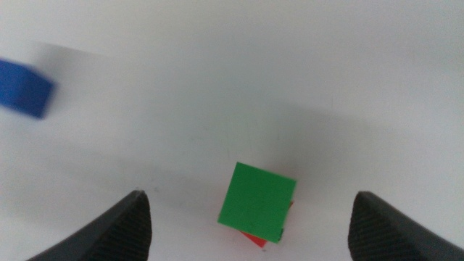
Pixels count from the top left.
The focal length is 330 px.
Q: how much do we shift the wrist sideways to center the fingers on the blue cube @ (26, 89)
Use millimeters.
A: left by 230 millimetres
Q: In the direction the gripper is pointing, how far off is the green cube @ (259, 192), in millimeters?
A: 124 millimetres
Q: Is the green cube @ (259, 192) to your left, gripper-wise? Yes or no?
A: no
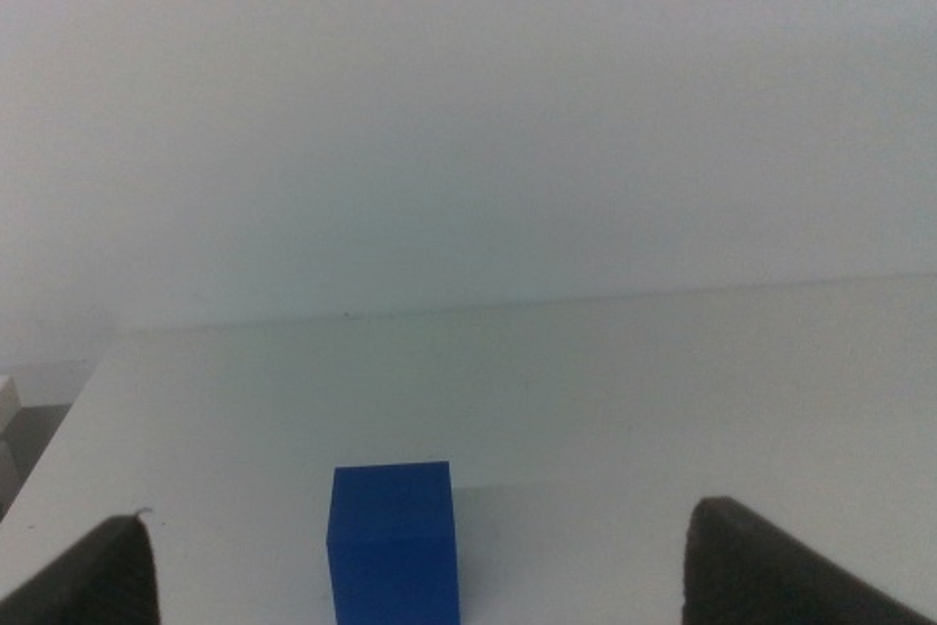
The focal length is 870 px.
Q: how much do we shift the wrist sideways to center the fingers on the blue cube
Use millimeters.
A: left by 2 millimetres
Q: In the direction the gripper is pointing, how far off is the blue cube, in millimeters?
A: 197 millimetres
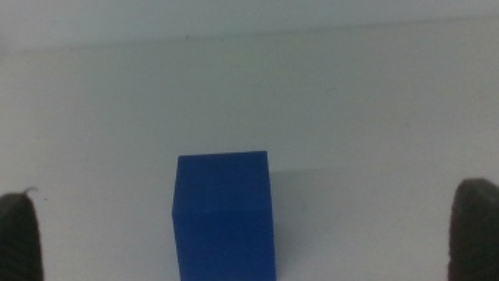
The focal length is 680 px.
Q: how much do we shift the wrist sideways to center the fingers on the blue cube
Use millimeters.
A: left by 5 millimetres
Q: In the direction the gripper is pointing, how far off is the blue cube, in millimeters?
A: 197 millimetres
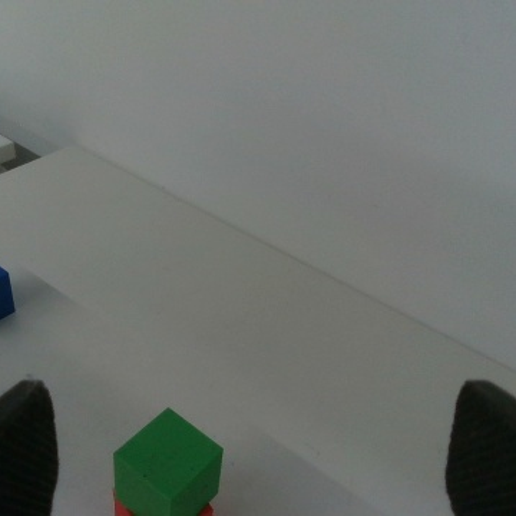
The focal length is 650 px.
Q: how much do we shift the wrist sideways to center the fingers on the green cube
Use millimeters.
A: left by 39 millimetres
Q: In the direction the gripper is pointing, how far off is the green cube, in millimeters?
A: 235 millimetres
